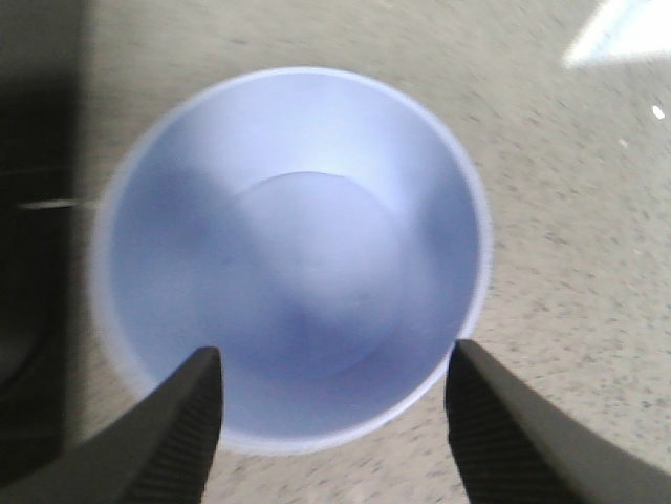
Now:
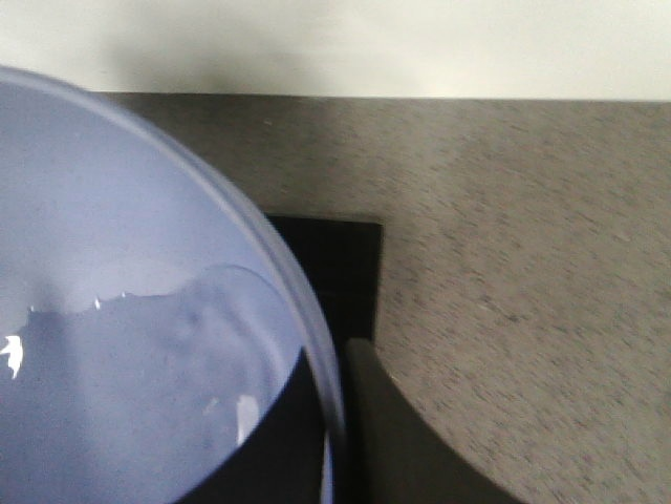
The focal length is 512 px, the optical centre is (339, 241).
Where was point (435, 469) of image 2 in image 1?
on the gripper
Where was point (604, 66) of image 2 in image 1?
out of view
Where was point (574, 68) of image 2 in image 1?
out of view
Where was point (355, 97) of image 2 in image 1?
out of view
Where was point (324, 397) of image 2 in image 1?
on the gripper
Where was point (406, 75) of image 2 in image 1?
out of view
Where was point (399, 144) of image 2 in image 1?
out of view
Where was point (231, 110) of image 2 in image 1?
out of view
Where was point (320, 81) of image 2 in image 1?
out of view
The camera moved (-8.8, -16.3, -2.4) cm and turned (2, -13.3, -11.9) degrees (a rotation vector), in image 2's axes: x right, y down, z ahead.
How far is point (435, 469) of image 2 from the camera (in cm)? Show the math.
In image 1: it moves with the camera, so can't triangulate
Estimated depth: about 6.8 cm
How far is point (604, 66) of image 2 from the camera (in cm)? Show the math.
In image 1: out of view, so can't triangulate
Estimated depth: about 38.2 cm
